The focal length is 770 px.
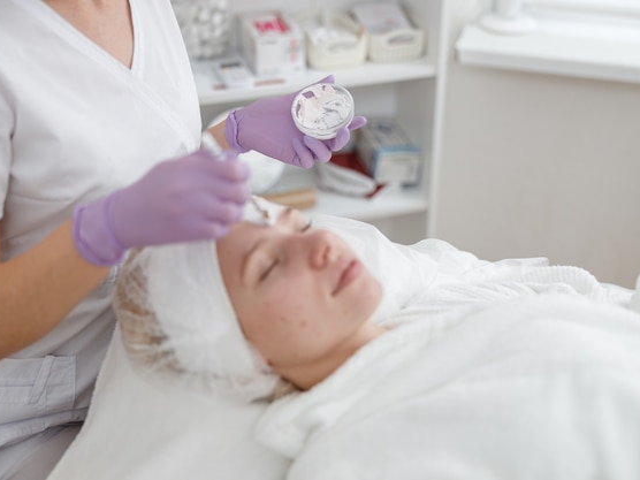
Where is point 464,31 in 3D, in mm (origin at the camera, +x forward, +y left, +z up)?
(2345, -442, 637)

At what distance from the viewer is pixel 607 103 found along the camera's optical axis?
2.25 metres

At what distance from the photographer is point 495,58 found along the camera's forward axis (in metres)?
2.23

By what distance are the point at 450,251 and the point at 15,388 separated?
82 centimetres

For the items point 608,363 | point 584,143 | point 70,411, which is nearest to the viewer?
point 608,363

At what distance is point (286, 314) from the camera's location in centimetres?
110

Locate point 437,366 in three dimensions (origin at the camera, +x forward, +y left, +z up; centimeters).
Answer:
(109, -17, -18)

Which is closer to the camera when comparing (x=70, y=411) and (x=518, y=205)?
(x=70, y=411)

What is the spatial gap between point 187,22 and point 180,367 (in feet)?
4.47

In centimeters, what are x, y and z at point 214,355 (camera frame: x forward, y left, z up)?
(108, 15, -16)

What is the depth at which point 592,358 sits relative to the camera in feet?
3.37

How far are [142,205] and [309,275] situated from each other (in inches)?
11.7

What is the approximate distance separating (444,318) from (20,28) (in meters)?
0.76

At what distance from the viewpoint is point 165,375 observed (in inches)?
44.1

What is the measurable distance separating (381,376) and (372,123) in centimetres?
158

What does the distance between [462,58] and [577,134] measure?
425 mm

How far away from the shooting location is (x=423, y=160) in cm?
242

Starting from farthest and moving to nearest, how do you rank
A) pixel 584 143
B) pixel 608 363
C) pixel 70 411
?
pixel 584 143 > pixel 70 411 > pixel 608 363

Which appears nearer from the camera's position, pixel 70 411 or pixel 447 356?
pixel 447 356

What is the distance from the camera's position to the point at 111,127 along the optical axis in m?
1.18

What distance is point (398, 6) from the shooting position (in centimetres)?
241

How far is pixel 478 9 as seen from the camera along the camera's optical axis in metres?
2.42

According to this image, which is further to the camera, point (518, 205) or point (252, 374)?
point (518, 205)
